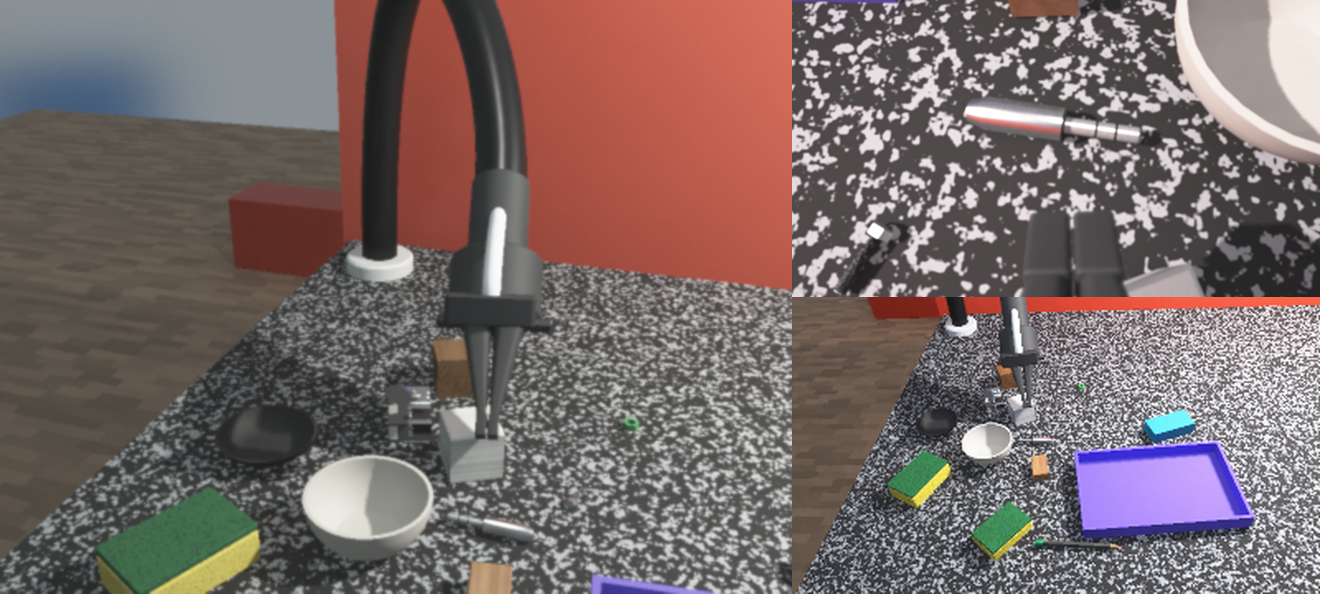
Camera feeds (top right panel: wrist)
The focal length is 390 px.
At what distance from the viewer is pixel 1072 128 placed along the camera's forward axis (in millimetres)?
149

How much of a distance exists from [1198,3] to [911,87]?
0.122 m

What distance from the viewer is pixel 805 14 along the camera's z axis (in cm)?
18.5

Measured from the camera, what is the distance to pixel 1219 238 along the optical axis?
5.59 inches

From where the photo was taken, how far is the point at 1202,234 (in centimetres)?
14.3

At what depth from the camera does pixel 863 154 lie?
0.160 meters

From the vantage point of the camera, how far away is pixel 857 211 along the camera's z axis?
0.502ft

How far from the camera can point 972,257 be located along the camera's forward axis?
0.475ft

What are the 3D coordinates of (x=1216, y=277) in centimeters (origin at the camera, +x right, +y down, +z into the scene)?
(5.7, 4.5, 13.8)

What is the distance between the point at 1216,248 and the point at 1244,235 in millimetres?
11

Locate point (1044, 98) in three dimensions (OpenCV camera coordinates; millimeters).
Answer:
(-5, -21, 164)

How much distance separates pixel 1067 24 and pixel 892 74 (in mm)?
80

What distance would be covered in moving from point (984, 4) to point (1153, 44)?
79 mm

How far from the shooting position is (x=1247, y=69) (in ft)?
0.521

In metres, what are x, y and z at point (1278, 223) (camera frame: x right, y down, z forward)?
(0.082, 0.027, 0.143)

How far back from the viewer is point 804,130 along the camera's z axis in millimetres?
165

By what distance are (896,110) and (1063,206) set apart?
3.18 inches
